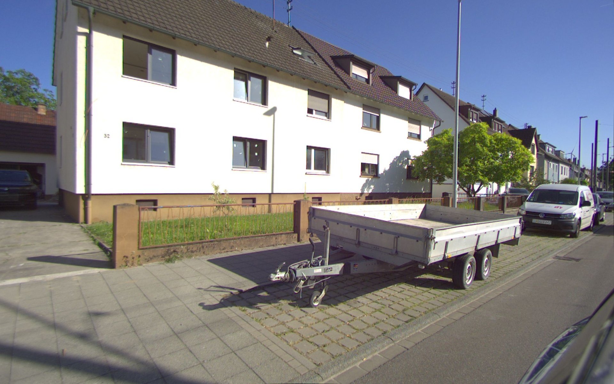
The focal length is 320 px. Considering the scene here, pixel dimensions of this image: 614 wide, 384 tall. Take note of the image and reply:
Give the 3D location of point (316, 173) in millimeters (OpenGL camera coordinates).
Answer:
(692, 695, -15943)

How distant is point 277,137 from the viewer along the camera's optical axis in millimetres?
14290

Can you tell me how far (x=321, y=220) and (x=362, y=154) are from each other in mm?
13876

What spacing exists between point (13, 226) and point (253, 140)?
821cm

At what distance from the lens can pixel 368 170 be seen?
64.3 feet

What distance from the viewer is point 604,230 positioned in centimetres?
1265

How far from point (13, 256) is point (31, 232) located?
286 cm

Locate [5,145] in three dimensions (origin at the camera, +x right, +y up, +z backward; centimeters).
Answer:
(-1669, 230, -1782)

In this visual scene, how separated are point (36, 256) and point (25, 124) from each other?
1912 centimetres

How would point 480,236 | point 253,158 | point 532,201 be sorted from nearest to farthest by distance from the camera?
point 480,236
point 532,201
point 253,158

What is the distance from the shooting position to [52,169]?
19310 millimetres

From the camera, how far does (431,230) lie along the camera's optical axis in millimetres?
5731

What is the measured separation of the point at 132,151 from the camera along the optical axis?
16374 mm

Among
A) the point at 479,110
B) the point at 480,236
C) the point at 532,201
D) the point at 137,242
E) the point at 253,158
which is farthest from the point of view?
the point at 479,110

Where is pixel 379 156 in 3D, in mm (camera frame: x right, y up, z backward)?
(4674, 1871, -19498)

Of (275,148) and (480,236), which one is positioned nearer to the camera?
(480,236)

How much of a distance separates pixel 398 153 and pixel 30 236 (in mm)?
18624

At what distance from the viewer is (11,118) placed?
19.2m

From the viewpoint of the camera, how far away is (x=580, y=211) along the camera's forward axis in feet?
34.6

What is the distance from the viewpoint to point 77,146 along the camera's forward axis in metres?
9.32

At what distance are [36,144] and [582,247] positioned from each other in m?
25.9

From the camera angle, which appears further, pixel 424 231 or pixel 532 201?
pixel 532 201

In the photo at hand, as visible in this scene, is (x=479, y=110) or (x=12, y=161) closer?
(x=12, y=161)
